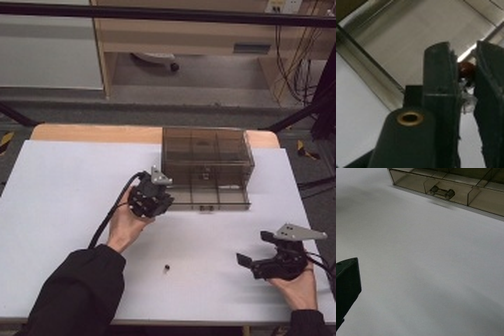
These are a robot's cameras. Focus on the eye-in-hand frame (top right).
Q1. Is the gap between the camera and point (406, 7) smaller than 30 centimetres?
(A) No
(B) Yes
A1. B

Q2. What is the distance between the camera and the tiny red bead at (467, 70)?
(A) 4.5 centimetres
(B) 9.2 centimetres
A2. B

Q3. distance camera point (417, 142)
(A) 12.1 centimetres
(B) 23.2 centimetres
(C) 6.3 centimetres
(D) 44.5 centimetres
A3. C

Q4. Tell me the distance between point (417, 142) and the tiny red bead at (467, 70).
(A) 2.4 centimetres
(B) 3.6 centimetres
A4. B

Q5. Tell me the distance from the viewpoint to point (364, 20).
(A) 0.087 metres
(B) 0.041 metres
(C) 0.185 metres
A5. C

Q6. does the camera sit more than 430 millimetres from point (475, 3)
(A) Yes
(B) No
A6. B

